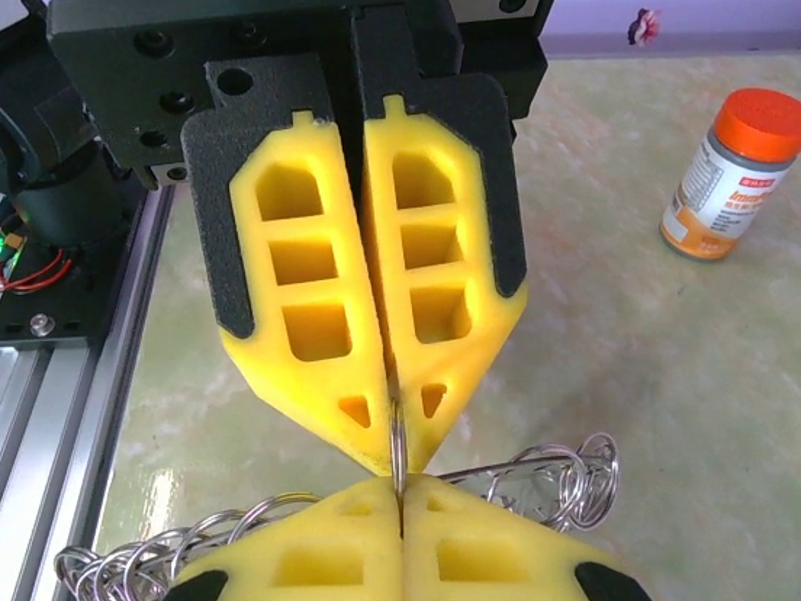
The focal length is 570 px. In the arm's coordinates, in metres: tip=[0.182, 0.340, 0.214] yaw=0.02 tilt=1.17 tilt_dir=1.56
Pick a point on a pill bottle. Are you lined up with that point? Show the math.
Pill bottle: at (758, 134)
Where the gripper would land if lowered straight down: below the image
Error right in the image ≈ 0.218 m
Error up in the image ≈ 0.244 m
Image right, in the arm's axes = (cos(yaw), sin(yaw)) = (cos(0.02), sin(0.02)) = (1.000, 0.020)
Image up, in the arm's axes = (-sin(yaw), cos(yaw)) = (-0.020, 1.000)
Move = error right × image right + error up × image up = 0.218 × (1.000, 0.020) + 0.244 × (-0.020, 1.000) = (0.213, 0.248) m
Target = tip + move = (0.182, 0.340) + (0.213, 0.248) = (0.395, 0.588) m
Distance to move = √(0.213² + 0.248²) = 0.327 m
Lined up (within 0.02 m)? 0.327 ≥ 0.02, so no
